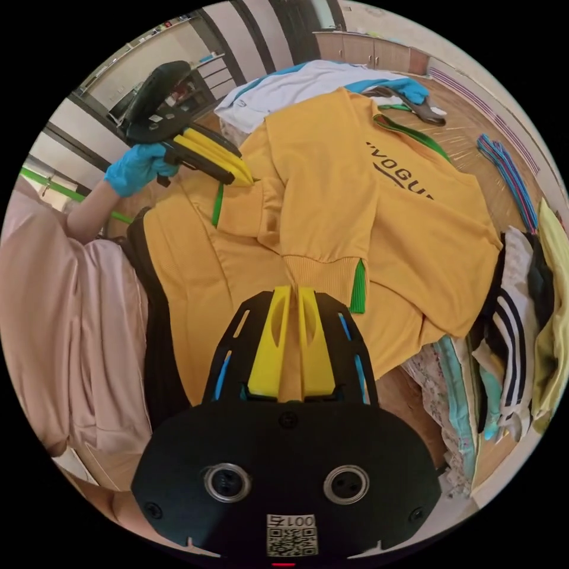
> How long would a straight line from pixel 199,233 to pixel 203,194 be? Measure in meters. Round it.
Looks like 0.07m.
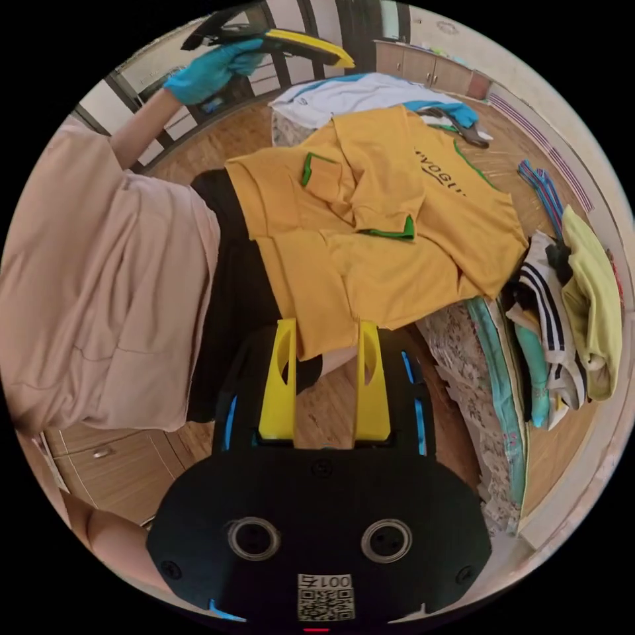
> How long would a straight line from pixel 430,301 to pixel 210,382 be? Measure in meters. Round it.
Looks like 0.33m.
